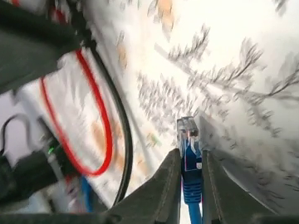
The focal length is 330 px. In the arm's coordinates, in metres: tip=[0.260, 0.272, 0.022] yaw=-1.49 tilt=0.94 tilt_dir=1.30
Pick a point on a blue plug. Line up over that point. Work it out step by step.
Blue plug: pixel (189, 140)
Where the gripper would land: (210, 149)
Error right in the picture ~ 0.001 m
Error up in the picture ~ 0.012 m
Picture right, in the arm's axes = (cos(yaw), sin(yaw)) = (cos(-1.49), sin(-1.49)) = (0.081, -0.997)
Picture up, in the arm's axes = (-sin(yaw), cos(yaw)) = (0.997, 0.081)
Move = error right * picture right + error up * picture up = 0.001 * (0.081, -0.997) + 0.012 * (0.997, 0.081) = (0.012, 0.000) m
Target = tip + move = (0.260, 0.272) + (0.012, 0.000) = (0.272, 0.272) m
Distance to move = sqrt(0.012**2 + 0.000**2) = 0.012 m
Already lined up (within 0.02 m)? 0.012 < 0.02, so yes
